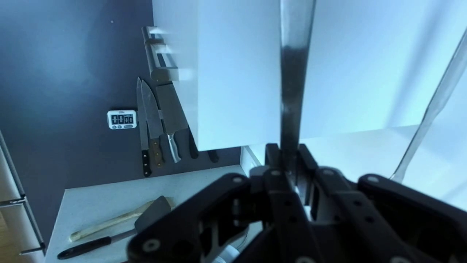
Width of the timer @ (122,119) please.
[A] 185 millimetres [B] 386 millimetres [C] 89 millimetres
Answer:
C
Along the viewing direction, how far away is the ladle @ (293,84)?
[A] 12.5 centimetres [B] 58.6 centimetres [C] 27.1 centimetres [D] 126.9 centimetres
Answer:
A
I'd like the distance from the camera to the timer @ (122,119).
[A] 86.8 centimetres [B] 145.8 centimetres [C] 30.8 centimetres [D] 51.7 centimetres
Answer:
A
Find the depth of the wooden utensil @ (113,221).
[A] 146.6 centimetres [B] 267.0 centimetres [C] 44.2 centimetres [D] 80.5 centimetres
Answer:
D
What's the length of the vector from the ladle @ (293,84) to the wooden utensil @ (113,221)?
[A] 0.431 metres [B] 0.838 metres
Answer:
B
